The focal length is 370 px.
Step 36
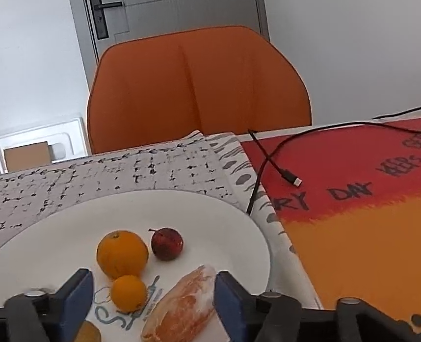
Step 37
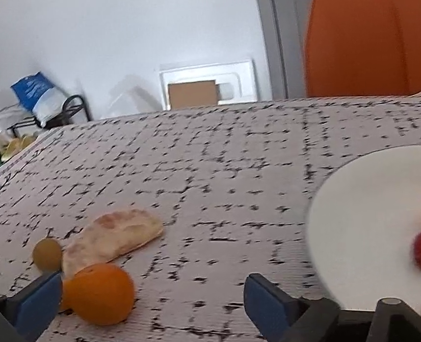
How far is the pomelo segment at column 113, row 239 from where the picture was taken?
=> 273 millimeters.
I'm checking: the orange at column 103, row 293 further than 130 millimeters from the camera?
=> Yes.
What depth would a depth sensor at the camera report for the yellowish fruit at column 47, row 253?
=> 257 millimeters.
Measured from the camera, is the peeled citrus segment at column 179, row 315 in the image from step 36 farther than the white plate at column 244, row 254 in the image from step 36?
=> No.
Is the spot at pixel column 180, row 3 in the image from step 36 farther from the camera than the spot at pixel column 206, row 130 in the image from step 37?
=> Yes.
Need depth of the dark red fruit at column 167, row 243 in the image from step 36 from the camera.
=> 271 millimeters.
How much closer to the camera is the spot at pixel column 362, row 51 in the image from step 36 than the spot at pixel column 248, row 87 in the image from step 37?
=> 747 millimeters.
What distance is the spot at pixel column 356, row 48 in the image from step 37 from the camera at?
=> 658 millimeters.
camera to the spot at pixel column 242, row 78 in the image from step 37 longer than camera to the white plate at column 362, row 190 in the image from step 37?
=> Yes.
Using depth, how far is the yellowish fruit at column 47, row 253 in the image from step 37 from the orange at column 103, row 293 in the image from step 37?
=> 88 millimeters.
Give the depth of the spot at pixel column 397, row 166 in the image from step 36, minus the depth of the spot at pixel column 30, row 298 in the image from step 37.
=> 309 millimeters.
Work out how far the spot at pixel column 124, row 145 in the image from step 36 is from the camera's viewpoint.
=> 717 millimeters.
